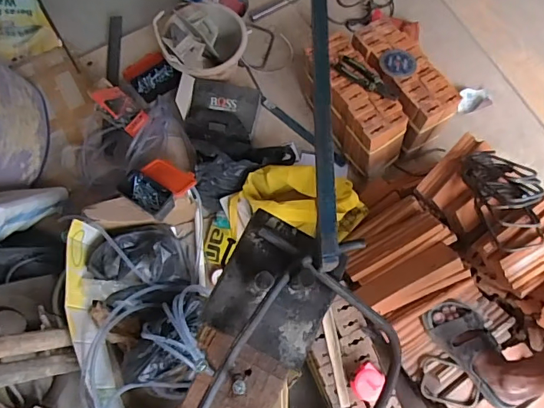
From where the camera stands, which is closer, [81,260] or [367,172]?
[81,260]

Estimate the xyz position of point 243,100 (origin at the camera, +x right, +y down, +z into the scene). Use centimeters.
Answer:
(-8.8, -31.7, 139.1)

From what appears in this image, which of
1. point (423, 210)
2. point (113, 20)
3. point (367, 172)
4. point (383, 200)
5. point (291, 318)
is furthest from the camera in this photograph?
point (113, 20)

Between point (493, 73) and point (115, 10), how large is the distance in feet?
4.276

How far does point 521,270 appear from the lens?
95.4cm

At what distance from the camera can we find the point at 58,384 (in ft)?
3.546

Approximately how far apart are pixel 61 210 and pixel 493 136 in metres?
1.324

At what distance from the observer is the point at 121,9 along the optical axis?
1.581 m

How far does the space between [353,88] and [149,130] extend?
1.992ft

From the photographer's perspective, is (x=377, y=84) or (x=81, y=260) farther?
(x=377, y=84)

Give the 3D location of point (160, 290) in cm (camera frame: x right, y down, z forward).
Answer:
(-27.4, 21.1, 111.0)

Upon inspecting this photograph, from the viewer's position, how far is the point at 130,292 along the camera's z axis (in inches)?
42.53

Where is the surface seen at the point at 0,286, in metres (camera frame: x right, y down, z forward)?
(-0.657, 0.199, 1.099)

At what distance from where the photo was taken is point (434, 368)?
1.015m

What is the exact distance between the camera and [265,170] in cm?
123.1

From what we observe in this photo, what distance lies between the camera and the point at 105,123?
4.599 ft

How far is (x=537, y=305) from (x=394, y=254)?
314mm

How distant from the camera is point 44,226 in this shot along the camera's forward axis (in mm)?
1307

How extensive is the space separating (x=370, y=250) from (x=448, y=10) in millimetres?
1048

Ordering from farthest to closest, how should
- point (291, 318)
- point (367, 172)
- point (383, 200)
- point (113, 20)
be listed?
point (113, 20) → point (367, 172) → point (383, 200) → point (291, 318)

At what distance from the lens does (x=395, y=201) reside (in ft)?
3.842

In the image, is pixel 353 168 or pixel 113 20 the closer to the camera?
pixel 353 168

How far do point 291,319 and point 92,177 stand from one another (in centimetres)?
117.6
